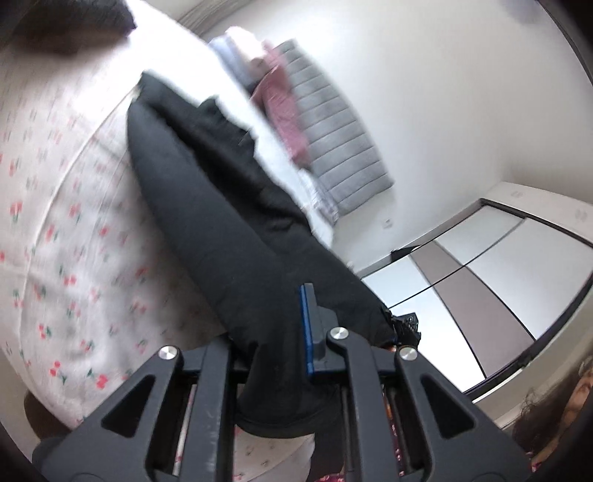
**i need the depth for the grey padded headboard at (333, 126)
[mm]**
1776 mm

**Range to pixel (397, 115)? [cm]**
167.3 cm

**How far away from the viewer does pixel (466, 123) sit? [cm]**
149.2 cm

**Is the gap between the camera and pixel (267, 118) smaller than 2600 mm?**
Yes

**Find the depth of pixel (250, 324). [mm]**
85 mm

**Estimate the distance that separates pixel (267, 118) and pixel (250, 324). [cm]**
172.3 cm

